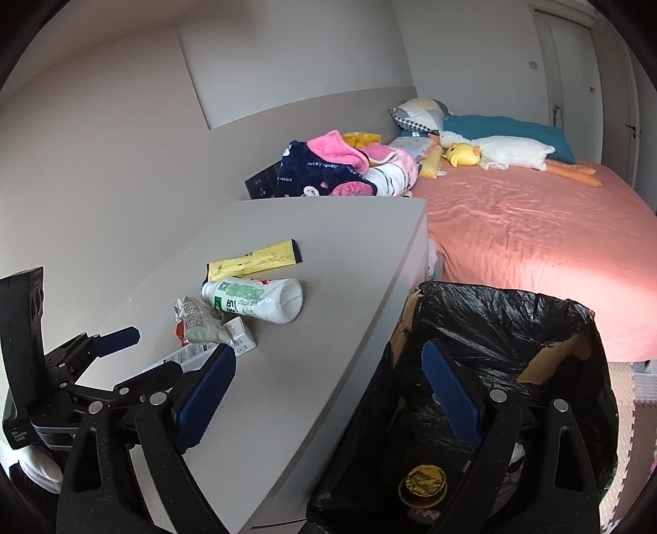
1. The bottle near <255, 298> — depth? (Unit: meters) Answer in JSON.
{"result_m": 0.24}
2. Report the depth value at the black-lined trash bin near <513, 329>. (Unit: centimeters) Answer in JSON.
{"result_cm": 31}
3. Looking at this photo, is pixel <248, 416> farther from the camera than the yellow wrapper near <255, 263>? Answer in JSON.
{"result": false}
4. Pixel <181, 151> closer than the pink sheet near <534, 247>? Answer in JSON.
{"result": true}
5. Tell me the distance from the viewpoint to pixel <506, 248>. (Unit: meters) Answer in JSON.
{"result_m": 0.66}
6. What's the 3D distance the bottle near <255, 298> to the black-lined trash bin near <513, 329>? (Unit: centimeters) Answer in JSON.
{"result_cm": 38}
